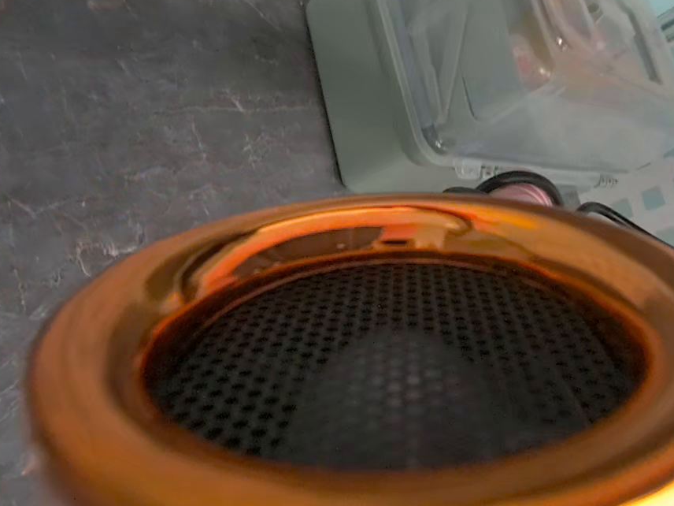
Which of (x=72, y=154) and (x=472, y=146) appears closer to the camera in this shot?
(x=72, y=154)

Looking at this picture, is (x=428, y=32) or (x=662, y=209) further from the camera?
(x=662, y=209)

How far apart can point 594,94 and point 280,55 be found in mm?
270

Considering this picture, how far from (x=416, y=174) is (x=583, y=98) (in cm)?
14.2

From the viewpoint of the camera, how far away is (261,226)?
9.1 cm

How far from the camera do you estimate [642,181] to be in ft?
2.487

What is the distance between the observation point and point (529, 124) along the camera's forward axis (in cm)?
38.5

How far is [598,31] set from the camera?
1.359 feet

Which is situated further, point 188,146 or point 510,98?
point 188,146

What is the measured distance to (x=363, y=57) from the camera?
0.419 meters

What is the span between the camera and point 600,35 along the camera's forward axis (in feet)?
1.366

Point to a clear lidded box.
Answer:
[494,27]

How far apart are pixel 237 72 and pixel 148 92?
0.259 ft

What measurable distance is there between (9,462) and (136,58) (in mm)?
233

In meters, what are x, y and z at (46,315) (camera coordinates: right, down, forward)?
(-0.149, 0.027, 0.305)

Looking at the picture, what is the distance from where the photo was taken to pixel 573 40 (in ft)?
1.129

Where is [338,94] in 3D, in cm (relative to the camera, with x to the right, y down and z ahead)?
(0.3, -13.2, 45.2)

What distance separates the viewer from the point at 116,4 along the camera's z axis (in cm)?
37.3
